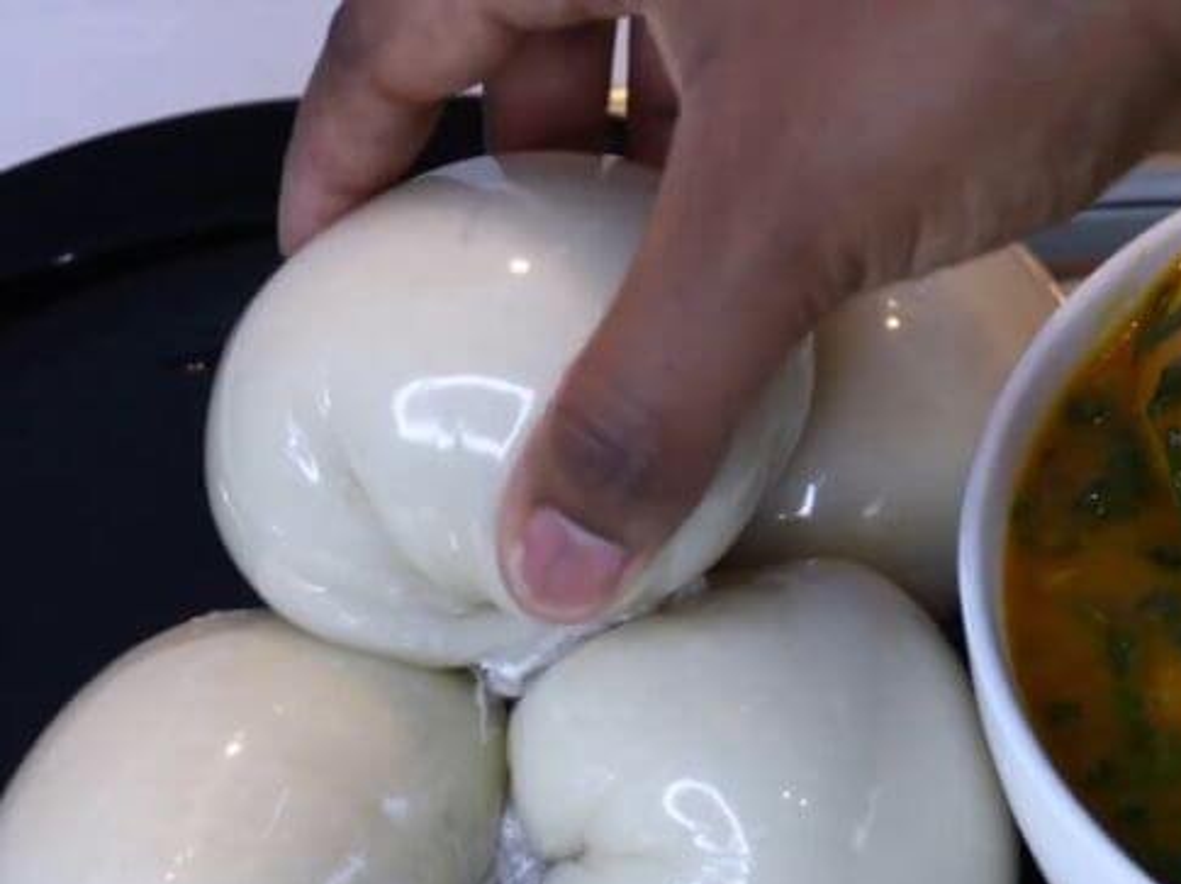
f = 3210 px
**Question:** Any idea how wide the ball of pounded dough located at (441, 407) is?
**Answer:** 3.6 inches.

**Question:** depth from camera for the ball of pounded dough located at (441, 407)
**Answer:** 19.9 inches.

